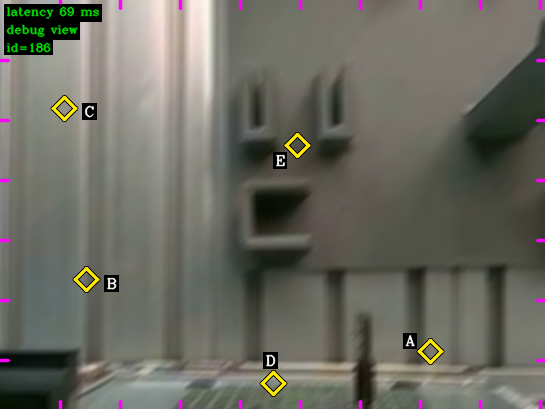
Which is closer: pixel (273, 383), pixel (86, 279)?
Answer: Pixel (273, 383) is nearer.
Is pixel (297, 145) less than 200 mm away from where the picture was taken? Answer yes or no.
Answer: No
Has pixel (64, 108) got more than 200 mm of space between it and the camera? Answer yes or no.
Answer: Yes
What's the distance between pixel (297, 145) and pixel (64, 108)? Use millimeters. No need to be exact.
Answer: Straight line: 117 mm.
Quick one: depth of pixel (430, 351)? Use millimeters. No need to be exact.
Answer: That's 388 mm.
